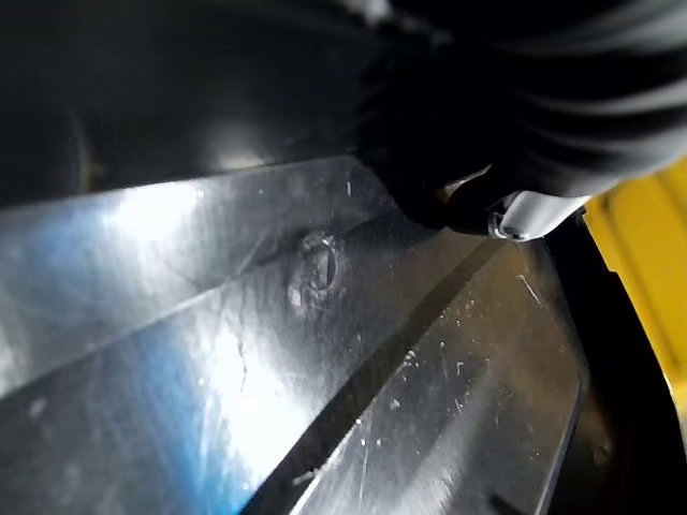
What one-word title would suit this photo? Scratches
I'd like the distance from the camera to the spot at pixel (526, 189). 3 in
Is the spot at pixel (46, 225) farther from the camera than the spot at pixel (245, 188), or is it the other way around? the spot at pixel (245, 188)
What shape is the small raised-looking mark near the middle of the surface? Roughly oval
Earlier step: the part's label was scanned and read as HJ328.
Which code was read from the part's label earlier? HJ328
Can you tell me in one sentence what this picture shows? It is a close-up of a scratched, shiny metallic-looking surface with bright reflections, a dark ribbed object at the upper right and something yellow at the right edge.
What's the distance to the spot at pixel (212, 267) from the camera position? 2 in
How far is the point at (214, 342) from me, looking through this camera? 2 in
